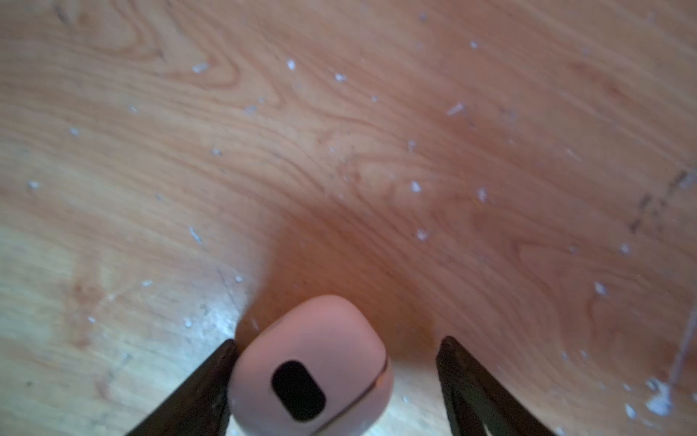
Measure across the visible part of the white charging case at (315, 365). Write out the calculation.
Real size ≈ 5.2 cm
Edge pixels: (235, 365), (391, 365)
Size in pixels = 391 - 235 = 156 px
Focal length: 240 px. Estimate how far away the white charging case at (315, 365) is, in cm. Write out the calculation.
Distance = focal length * real size / size in pixels = 240 * 5.2 / 156 = 8.0 cm
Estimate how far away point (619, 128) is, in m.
0.098
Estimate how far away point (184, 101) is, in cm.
9.1
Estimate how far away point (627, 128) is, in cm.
9.8
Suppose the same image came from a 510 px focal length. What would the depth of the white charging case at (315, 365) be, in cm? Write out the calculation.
Distance = focal length * real size / size in pixels = 510 * 5.2 / 156 = 17.0 cm
